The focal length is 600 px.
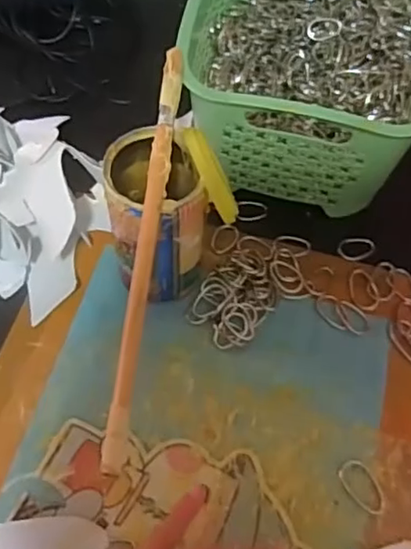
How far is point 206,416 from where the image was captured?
406 mm

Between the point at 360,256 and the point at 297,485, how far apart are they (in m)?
0.178

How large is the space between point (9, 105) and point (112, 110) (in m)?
0.101

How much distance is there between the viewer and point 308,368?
1.399 feet

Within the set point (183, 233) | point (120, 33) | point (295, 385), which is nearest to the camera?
point (183, 233)

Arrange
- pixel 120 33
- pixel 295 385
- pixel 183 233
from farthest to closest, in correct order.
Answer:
pixel 120 33, pixel 295 385, pixel 183 233

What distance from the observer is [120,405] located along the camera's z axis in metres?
0.278

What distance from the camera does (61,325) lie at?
1.425 feet

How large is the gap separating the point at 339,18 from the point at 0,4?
1.039 ft

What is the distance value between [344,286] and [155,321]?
0.144 m

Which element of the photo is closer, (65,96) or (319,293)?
(319,293)

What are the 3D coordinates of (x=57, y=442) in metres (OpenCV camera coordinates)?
(-0.097, 0.109, 0.392)

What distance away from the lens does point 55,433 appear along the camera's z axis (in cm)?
39.5

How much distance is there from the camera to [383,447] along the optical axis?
40.4 cm

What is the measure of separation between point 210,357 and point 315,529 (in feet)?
0.407

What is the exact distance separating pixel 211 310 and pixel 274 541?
15.4cm

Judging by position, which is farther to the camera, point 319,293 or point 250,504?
point 319,293

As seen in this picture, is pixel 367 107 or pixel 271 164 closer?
pixel 271 164

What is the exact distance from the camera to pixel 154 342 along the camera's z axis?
1.404 ft

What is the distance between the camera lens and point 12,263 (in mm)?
459

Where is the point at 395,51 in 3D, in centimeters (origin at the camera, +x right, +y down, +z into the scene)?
(15.9, -18.8, 50.6)

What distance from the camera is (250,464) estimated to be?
39.4cm

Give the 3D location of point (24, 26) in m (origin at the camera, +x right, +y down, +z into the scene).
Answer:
(-0.168, -0.231, 0.536)
